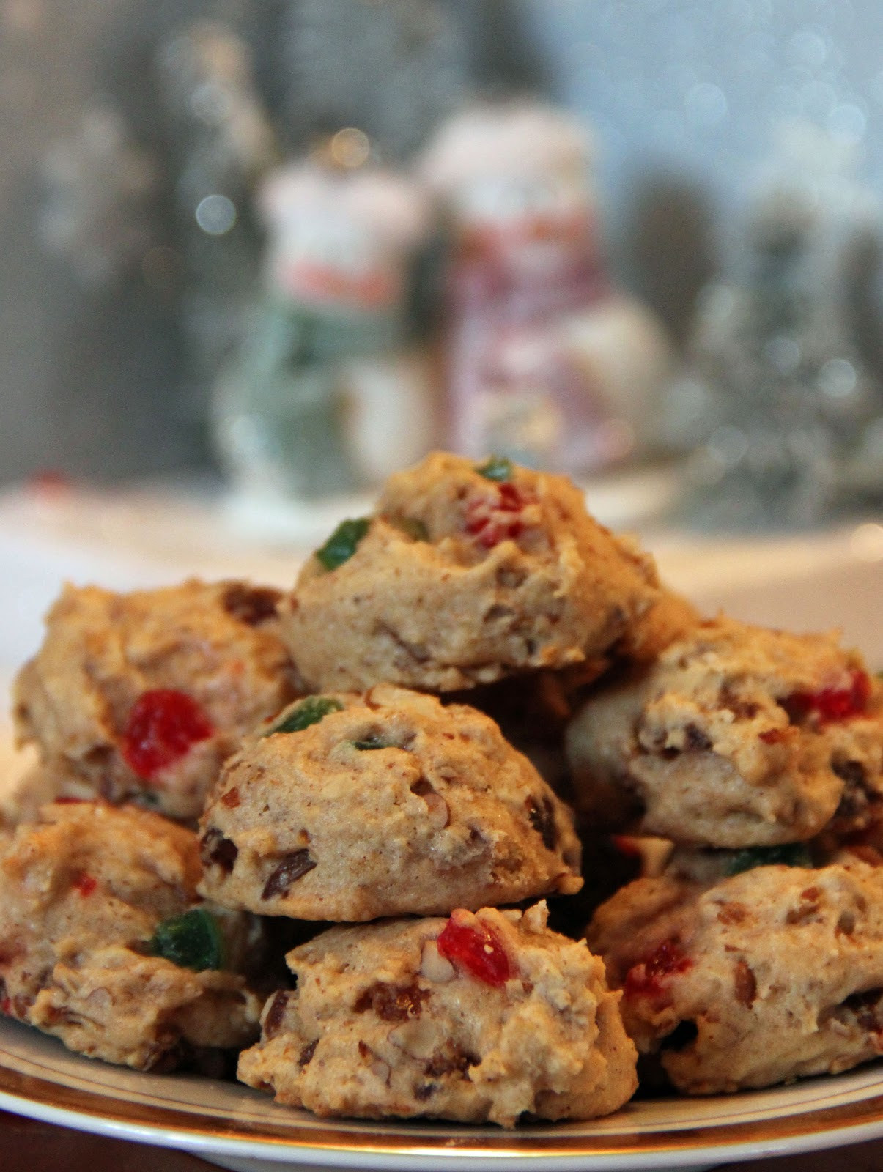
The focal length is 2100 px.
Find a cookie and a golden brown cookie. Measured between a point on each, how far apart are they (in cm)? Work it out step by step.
Cookie: at (447, 1023), depth ≈ 27.6 cm
Golden brown cookie: at (384, 812), depth ≈ 28.5 cm
Gap across the image ≈ 2.8 cm
Depth gap = 28.5 - 27.6 = 0.9 cm
Total distance = √(gap across the image² + depth gap²) = √(2.8² + 0.9²) = 2.9 cm
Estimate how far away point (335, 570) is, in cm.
32.7
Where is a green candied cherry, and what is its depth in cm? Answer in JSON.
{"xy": [769, 858], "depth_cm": 31.0}
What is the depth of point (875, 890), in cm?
30.3
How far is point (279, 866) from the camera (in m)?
0.29
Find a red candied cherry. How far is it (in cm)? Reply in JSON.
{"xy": [162, 730], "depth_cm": 33.6}
